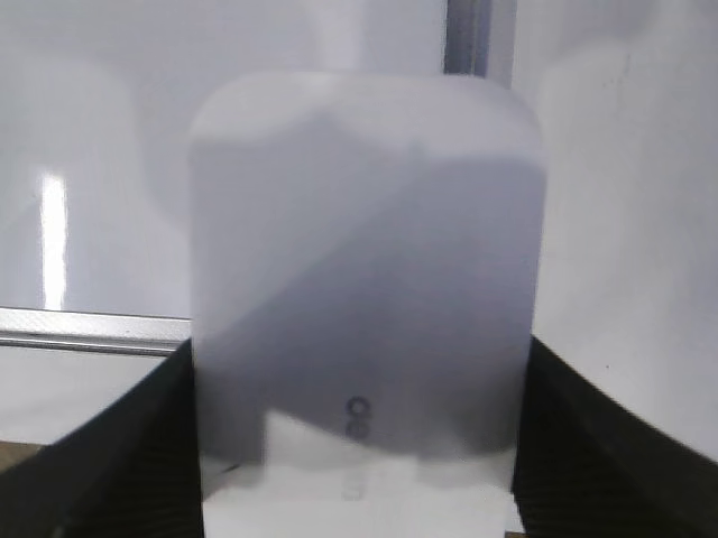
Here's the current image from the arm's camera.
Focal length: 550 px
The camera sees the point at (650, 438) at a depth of 0.08m.
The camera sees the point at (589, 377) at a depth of 0.26m.
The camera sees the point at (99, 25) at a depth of 0.25m.
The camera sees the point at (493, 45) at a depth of 0.24m.
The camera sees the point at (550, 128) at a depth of 0.24m.
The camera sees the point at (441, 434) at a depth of 0.11m.
